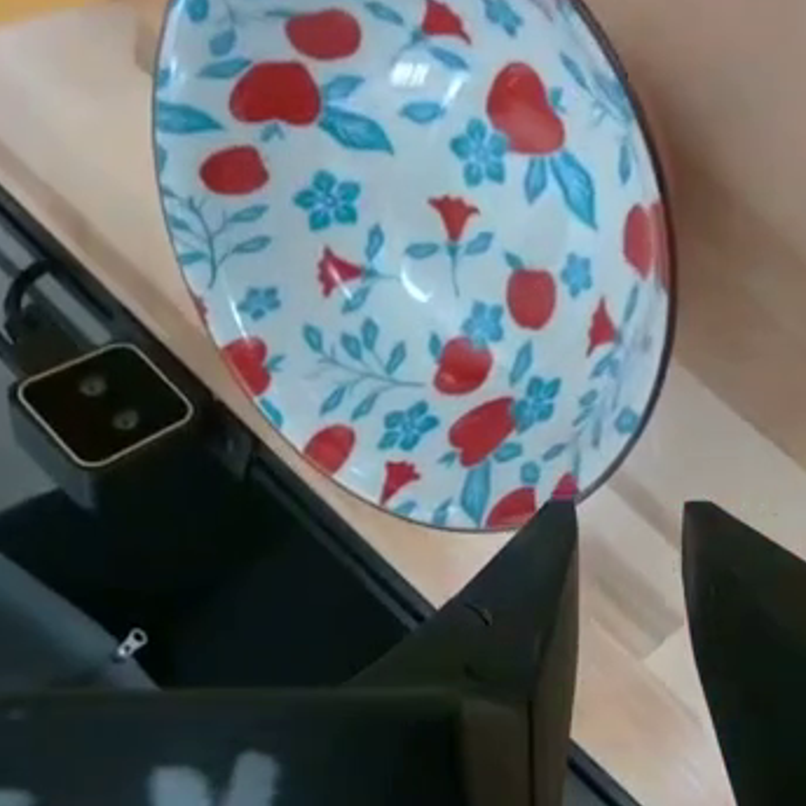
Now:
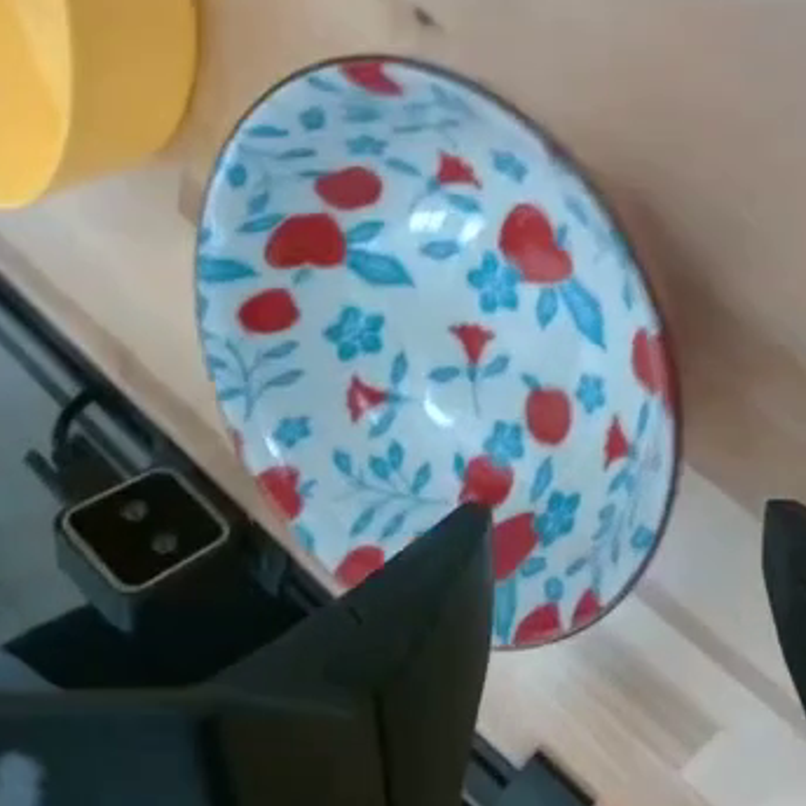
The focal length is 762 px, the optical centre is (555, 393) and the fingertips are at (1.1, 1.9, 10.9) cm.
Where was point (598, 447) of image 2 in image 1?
[582, 331]
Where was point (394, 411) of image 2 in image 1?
[369, 286]
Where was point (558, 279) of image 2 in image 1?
[549, 151]
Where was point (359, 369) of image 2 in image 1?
[332, 239]
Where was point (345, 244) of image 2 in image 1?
[319, 100]
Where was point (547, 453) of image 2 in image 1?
[527, 337]
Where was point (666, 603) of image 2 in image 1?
[635, 491]
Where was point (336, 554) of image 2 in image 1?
[304, 432]
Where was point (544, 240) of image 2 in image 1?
[536, 105]
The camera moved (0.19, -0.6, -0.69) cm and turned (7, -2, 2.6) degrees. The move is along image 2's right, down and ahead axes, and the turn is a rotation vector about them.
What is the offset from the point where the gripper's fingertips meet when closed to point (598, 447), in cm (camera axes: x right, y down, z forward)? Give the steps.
Same point in image 1: (582, 331)
Lens distortion: small
With the camera's turn undone = (582, 331) rotated by (-7, 2, -2.6) degrees = (608, 422)
Disparity in y = 422 − 447 = -25 px
Pixels from centre = 422 − 393 = 29 px
Depth = (focal length × move down − pixels from centre × move ahead) / disparity = (762 × (-0.6) − 29 × (-0.69)) / (-25) = (-457.2 − (-20.01)) / (-25) = -437.19 / (-25) = 17.5 cm
Right of the camera = (x − centre x) × depth / focal length = (598 − 555) × 17.5 / 762 = 1.0 cm
Down from the camera = (y − centre y) × depth / focal length = (447 − 393) × 17.5 / 762 = 1.2 cm
From the fingertips = (right, down, depth) − fingertips = (1.0, 1.2, 17.5) − (1.1, 1.9, 10.9) = (-0.1, -0.7, 6.6) cm
Between the fingers? no
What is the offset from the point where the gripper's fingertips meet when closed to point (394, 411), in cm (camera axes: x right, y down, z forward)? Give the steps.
Same point in image 1: (369, 286)
Lens distortion: small
With the camera's turn undone = (369, 286) rotated by (-7, 2, -2.6) degrees = (396, 388)
Disparity in y = 388 − 411 = -23 px
Pixels from centre = 388 − 393 = -5 px
Depth = (focal length × move down − pixels from centre × move ahead) / disparity = (762 × (-0.6) − (-5) × (-0.69)) / (-23) = (-457.2 − 3.45) / (-23) = -460.65 / (-23) = 20.0 cm
Right of the camera = (x − centre x) × depth / focal length = (394 − 555) × 20.0 / 762 = -4.2 cm
Down from the camera = (y − centre y) × depth / focal length = (411 − 393) × 20.0 / 762 = 0.5 cm
From the fingertips = (right, down, depth) − fingertips = (-4.2, 0.5, 20.0) − (1.1, 1.9, 10.9) = (-5.3, -1.4, 9.1) cm
Between the fingers? no
